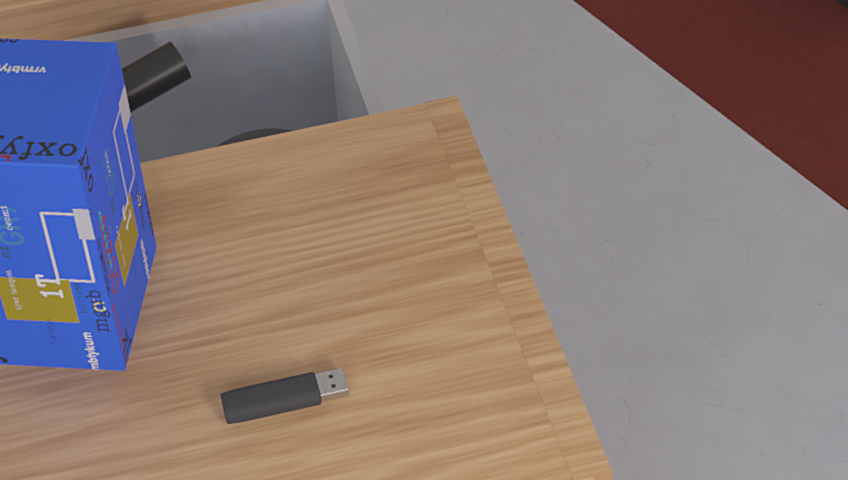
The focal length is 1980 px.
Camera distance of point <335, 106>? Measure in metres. Point <335, 106> is at a depth of 1.138m.
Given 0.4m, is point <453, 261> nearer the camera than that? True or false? false
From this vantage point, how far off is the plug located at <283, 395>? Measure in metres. Along the camera's viewing axis, the plug located at <283, 395> is 0.820m out.
